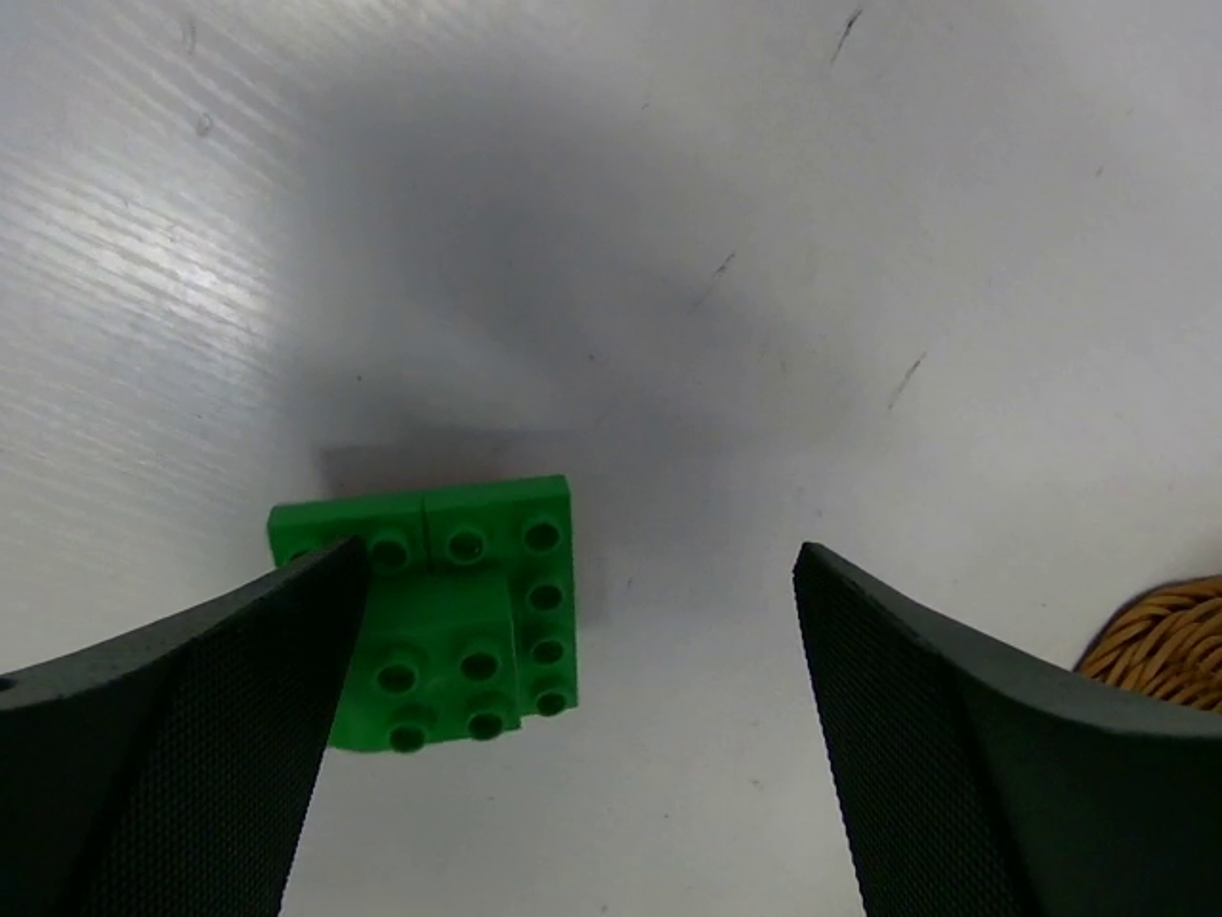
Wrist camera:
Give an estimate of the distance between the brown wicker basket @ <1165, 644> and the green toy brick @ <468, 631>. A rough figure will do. 24 centimetres
